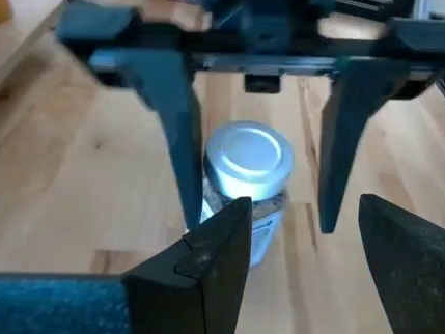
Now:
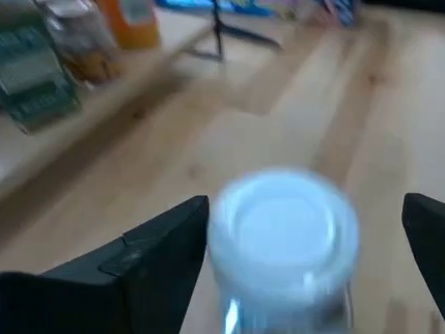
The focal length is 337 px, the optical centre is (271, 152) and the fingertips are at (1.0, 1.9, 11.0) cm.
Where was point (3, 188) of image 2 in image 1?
out of view
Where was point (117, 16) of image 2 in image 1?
out of view
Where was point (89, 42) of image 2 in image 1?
out of view
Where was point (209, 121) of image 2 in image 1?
[91, 97]
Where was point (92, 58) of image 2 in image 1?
out of view
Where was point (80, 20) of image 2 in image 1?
out of view
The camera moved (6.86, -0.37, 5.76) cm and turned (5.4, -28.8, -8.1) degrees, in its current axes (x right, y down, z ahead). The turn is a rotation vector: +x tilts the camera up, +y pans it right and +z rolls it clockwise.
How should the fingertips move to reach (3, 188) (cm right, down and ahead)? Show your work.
In image 1: out of view, so can't triangulate
Depth ≈ 19.8 cm
Right of the camera ≈ -16.0 cm
Down from the camera ≈ 2.1 cm
From the fingertips = (right, down, depth) - fingertips = (-16.0, 2.1, 19.8) - (1.0, 1.9, 11.0) = (-17.0, 0.2, 8.8) cm
Between the fingers? no
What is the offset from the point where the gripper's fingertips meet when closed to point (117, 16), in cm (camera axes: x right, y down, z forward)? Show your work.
In image 1: out of view, so can't triangulate
Depth ≈ 29.0 cm
Right of the camera ≈ -13.4 cm
Down from the camera ≈ -11.9 cm
From the fingertips = (right, down, depth) - fingertips = (-13.4, -11.9, 29.0) - (1.0, 1.9, 11.0) = (-14.4, -13.8, 18.0) cm
Between the fingers? no
